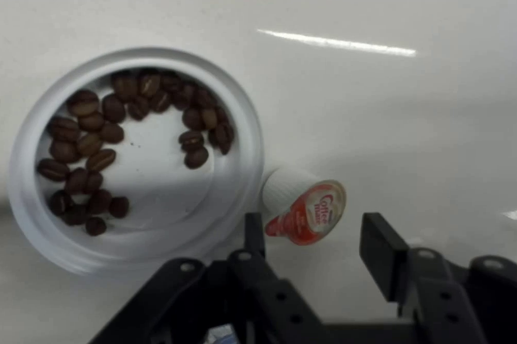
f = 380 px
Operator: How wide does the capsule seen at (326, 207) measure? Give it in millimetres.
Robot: Around 39 millimetres, I'd say.
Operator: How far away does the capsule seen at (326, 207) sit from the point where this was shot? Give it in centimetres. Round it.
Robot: It's 18 centimetres away.
